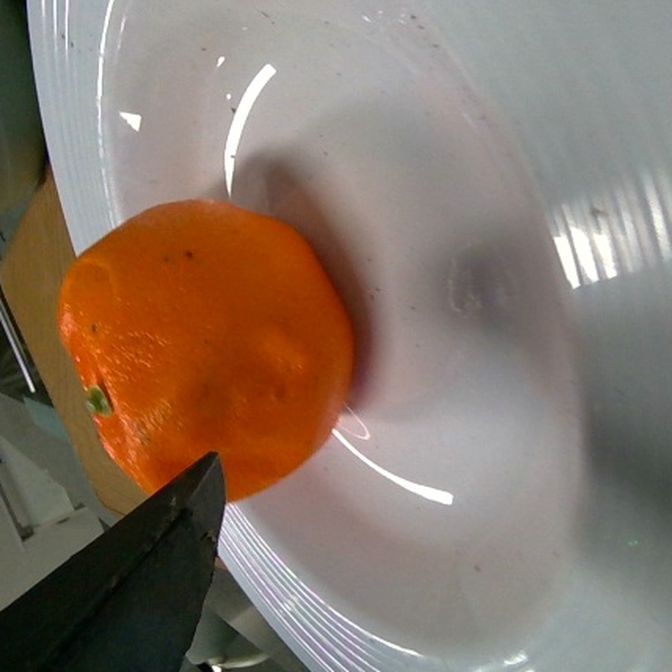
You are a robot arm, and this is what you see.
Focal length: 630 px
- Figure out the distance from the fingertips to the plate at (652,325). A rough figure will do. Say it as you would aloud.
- four centimetres
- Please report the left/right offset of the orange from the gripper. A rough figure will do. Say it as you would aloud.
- left five centimetres
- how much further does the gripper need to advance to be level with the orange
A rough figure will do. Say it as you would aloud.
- four centimetres
